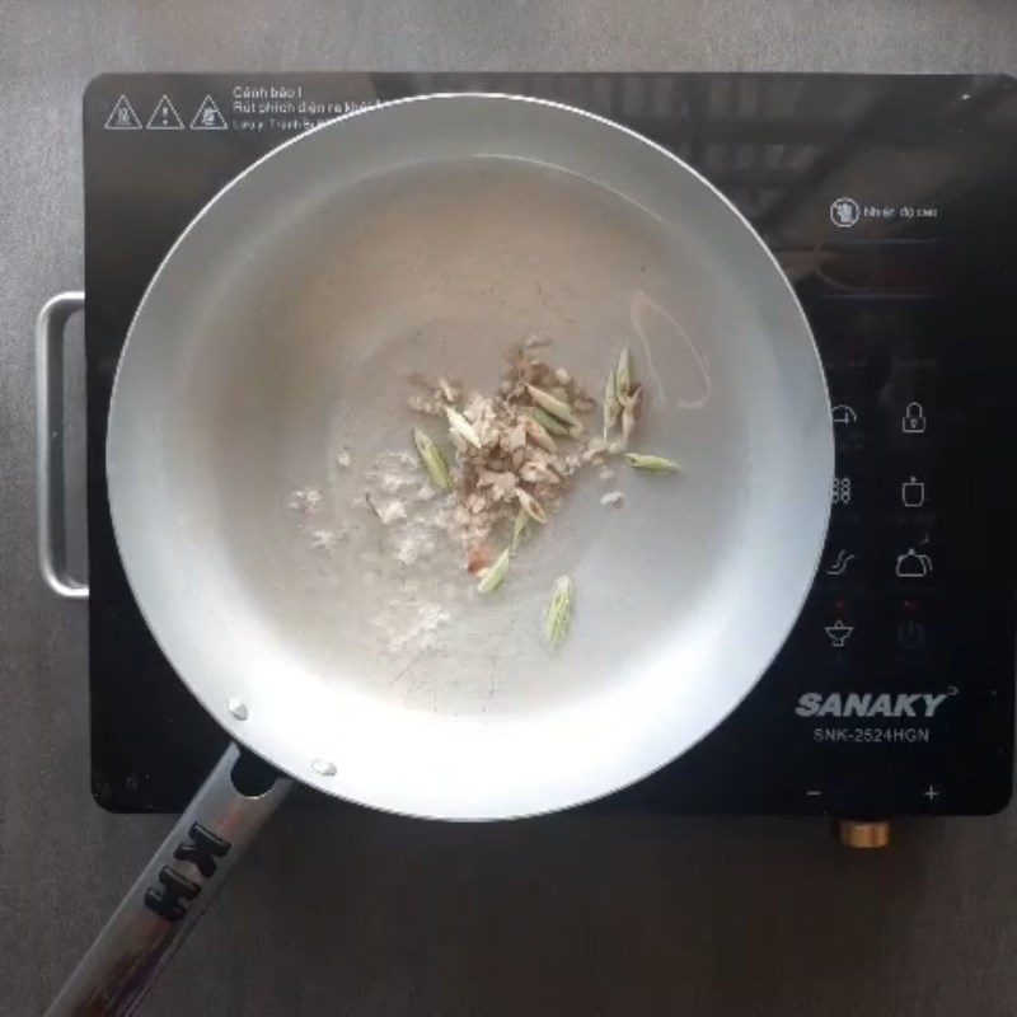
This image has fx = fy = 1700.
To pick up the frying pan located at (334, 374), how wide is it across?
approx. 0.260 metres
